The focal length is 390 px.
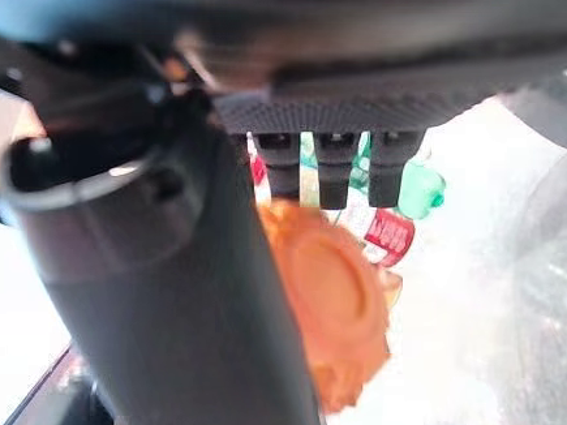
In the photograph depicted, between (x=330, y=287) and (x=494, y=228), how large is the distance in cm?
69.7

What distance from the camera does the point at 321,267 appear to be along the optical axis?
0.11 metres

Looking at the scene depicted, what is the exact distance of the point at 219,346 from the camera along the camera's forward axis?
2.23 inches

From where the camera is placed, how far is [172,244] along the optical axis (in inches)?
1.91

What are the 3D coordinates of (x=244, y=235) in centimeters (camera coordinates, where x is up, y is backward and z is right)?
(-0.3, -5.8, -0.6)

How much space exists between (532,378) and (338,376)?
549mm

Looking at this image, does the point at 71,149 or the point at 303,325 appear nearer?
the point at 71,149

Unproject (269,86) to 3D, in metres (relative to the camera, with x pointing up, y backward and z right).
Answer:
(0.018, -0.058, -0.002)

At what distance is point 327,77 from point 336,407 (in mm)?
94

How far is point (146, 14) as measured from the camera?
0.146 feet

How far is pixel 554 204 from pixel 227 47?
0.71 metres

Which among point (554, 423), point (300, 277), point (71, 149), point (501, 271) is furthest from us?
point (501, 271)

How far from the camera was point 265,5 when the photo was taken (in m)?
0.05

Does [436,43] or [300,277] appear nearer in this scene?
[436,43]

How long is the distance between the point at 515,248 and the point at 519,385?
0.736 ft

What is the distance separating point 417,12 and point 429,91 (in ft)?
0.05

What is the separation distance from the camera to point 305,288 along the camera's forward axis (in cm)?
11.0

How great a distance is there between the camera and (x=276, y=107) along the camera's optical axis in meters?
0.07

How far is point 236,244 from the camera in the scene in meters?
0.06

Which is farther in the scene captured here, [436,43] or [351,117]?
[351,117]

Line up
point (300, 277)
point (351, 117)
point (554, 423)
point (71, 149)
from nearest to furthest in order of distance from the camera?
point (71, 149), point (351, 117), point (300, 277), point (554, 423)

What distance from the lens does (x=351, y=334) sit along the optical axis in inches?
4.59

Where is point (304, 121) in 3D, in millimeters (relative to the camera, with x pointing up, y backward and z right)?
(19, -82, 4)
